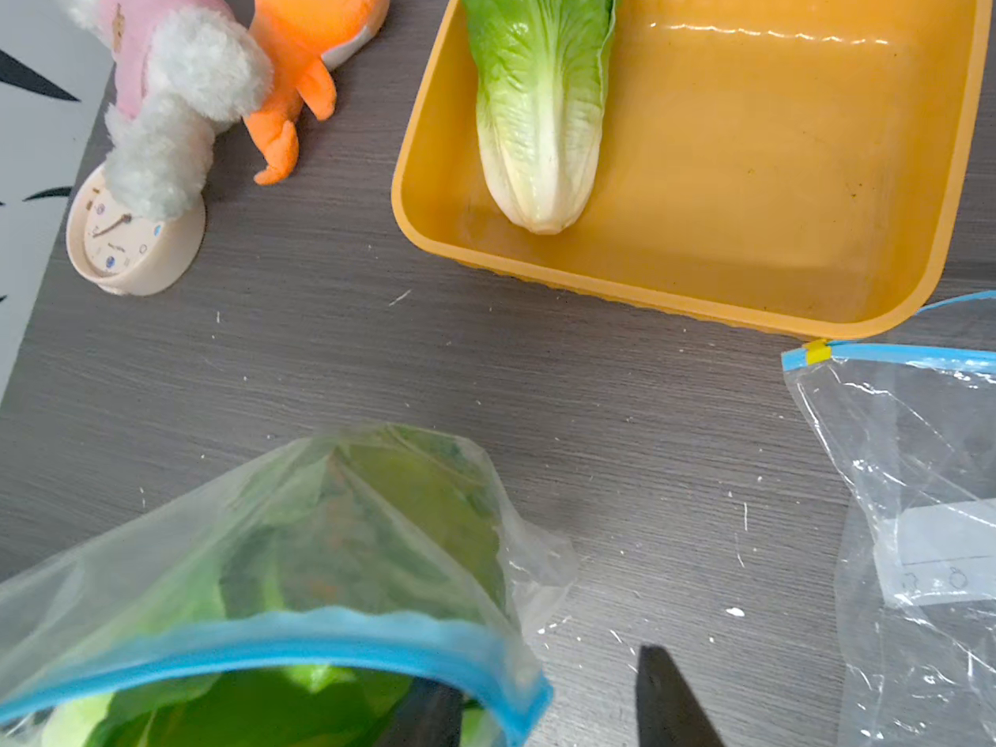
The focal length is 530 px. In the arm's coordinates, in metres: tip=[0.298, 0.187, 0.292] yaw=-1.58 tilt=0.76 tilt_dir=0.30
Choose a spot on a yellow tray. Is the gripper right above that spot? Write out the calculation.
Yellow tray: pixel (799, 50)
Where the gripper would land: (680, 559)
Gap right in the image ≈ 0.101 m
Gap up in the image ≈ 0.332 m
Image right, in the arm's axes = (cos(yaw), sin(yaw)) = (cos(-1.58), sin(-1.58)) = (-0.009, -1.000)
Image up, in the arm's axes = (-sin(yaw), cos(yaw)) = (1.000, -0.009)
Move = gap right * image right + gap up * image up = 0.101 * (-0.009, -1.000) + 0.332 * (1.000, -0.009) = (0.331, -0.104) m
Target = tip + move = (0.298, 0.187) + (0.331, -0.104) = (0.629, 0.083) m
Distance to move = sqrt(0.331^2 + (-0.104)^2) = 0.347 m
Lined up (within 0.02 m)? 0.347 >= 0.02, so no
